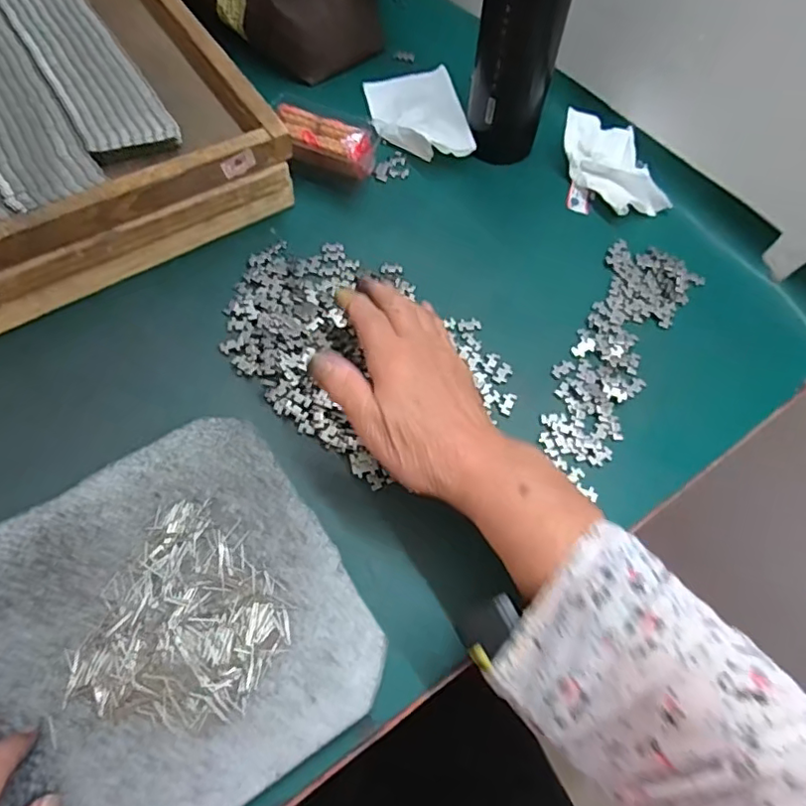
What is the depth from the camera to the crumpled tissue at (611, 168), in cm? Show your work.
Edges: (570, 107), (625, 215)
Actual span across the view ≈ 10.6 cm
Span in pixels = √((625 - 570)² + (215 - 107)²) = 121 px
Focal length ≈ 580 px
Distance = focal length · actual span / span in pixels = 580 · 10.6 / 121 = 50.8 cm
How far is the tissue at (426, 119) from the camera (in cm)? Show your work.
Edges: (405, 75), (429, 162)
Actual span across the view ≈ 8.3 cm
Span in pixels = √((429 - 405)² + (162 - 75)²) = 90 px
Distance = focal length · actual span / span in pixels = 580 · 8.3 / 90 = 53.5 cm
